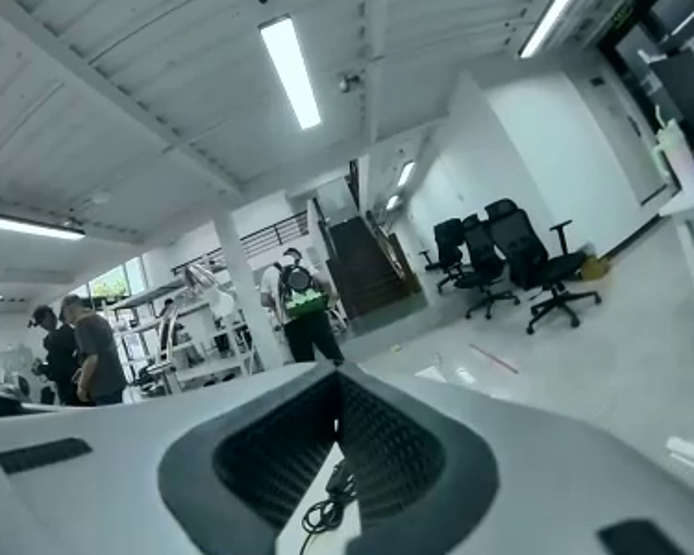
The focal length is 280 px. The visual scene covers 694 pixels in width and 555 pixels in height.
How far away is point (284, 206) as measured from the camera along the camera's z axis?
4.628 meters

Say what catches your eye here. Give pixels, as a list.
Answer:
- black cord (302, 548)

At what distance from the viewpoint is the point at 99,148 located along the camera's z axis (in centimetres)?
179.4

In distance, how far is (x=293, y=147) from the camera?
321.7 cm

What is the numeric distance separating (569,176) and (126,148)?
459.8 centimetres

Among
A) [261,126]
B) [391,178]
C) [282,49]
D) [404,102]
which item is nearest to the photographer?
[282,49]

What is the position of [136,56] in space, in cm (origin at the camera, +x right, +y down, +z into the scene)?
(-140.9, -139.9, 118.9)

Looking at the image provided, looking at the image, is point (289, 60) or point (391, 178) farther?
point (391, 178)

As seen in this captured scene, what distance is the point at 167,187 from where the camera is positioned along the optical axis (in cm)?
291.0

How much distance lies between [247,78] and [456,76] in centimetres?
260.3

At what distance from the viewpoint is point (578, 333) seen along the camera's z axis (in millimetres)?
1733

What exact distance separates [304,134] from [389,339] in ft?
9.337

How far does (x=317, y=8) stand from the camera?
4.604ft

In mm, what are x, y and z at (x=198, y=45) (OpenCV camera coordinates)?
(-1025, -1554, 1350)

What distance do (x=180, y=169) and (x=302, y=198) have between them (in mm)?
2181

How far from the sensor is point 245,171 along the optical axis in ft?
10.987

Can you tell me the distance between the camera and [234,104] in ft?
6.859

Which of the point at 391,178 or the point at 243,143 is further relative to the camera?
the point at 391,178
